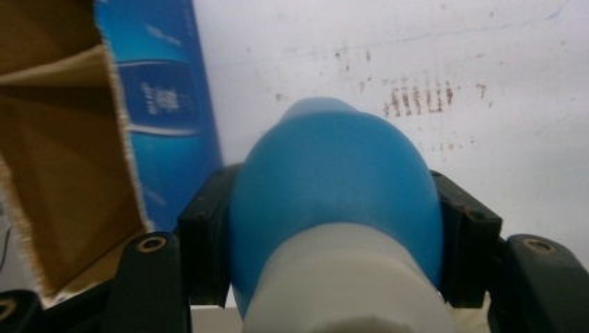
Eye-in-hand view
Operator: Distance from camera to the point at <338, 17> minus distance to the point at <193, 231>: what is it (millimeters)?
Robot: 238 mm
Operator: Which sits closer to the camera, the point at <468, 231> or the open blue cardboard box at pixel <104, 139>, in this frame?
Robot: the point at <468, 231>
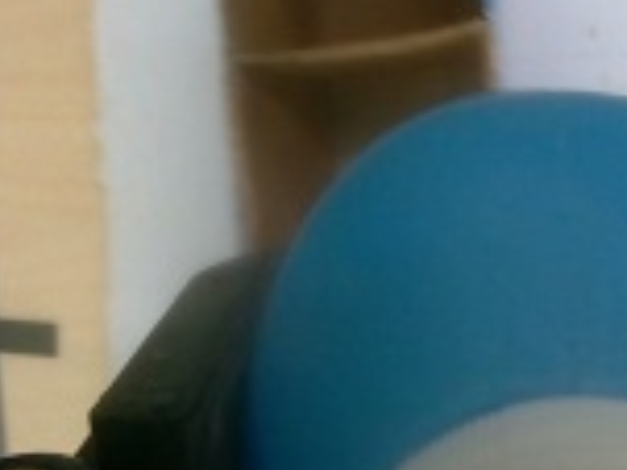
Operator: Distance from camera to the point at <317, 31> minus distance to the blue bottle at pixel <558, 363>: what is it (millimeters)?
Robot: 431 mm
Operator: Which sits closer to the camera, the point at <433, 338> or the point at <6, 6>, in this frame?
Robot: the point at <433, 338>
